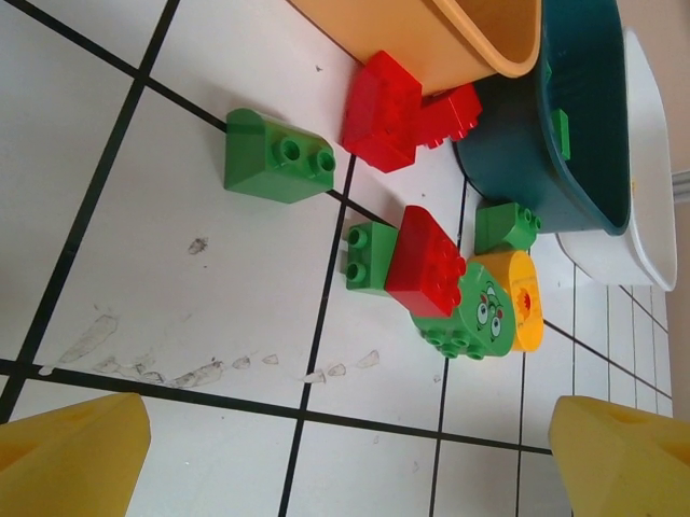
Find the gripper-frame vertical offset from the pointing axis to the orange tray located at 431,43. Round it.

up by 8 centimeters

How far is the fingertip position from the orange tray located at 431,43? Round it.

about 17 centimeters

